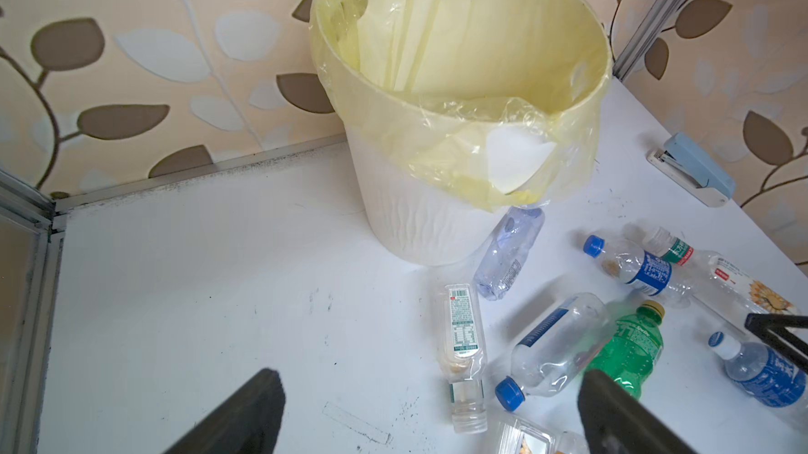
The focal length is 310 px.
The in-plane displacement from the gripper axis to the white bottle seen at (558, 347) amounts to 15.5 cm to the right and 21.7 cm down.
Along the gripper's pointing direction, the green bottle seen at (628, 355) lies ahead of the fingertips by 20.4 cm.
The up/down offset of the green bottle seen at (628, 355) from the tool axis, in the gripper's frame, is 23.5 cm down.
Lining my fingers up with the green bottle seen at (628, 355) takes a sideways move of 24.8 cm to the right.
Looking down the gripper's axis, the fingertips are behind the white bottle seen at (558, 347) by 20.0 cm.
